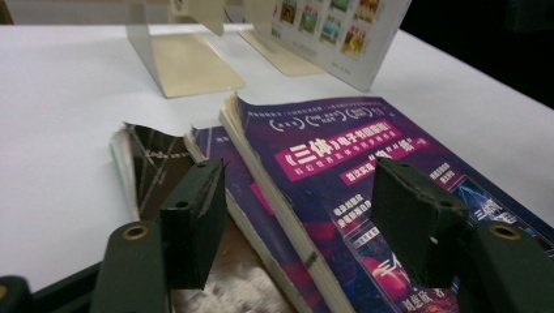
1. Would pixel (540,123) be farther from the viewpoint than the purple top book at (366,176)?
yes
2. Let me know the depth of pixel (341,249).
Its depth is about 14.5 cm.
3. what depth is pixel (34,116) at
About 20.0 cm from the camera.
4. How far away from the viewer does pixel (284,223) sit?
Around 15.8 cm.
